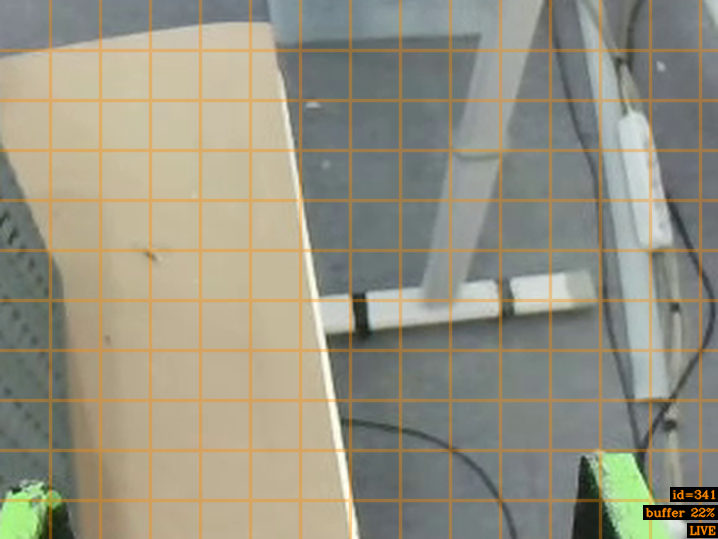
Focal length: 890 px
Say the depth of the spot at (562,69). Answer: 143 cm
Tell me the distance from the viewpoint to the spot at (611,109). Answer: 136 cm
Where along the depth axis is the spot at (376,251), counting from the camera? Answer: 124 cm
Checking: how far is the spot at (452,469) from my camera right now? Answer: 108 cm
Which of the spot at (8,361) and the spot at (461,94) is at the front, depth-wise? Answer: the spot at (8,361)
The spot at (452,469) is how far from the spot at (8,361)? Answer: 85 cm
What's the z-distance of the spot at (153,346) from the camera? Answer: 41 cm
